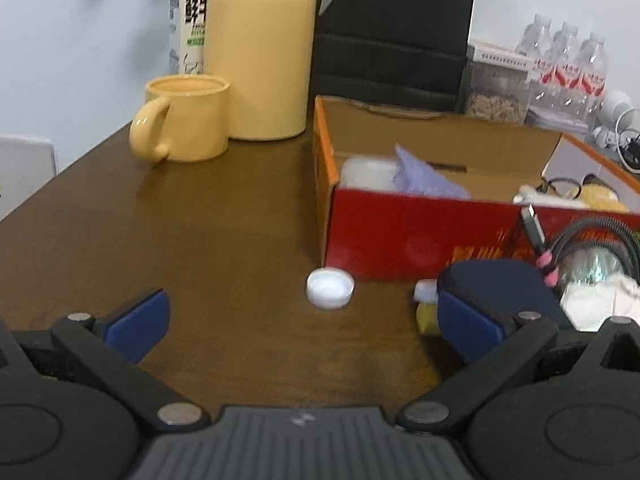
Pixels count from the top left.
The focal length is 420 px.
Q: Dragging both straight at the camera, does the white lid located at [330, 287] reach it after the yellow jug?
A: no
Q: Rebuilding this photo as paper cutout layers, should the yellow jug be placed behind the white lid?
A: yes
